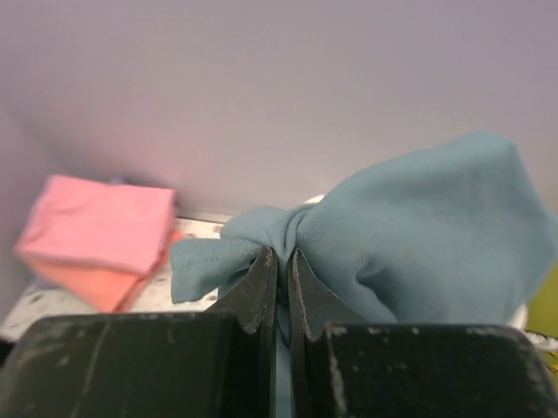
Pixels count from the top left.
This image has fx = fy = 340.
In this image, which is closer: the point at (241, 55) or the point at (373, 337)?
point at (373, 337)
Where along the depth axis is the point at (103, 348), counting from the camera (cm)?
3.2
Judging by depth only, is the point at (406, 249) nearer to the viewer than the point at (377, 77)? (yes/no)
yes
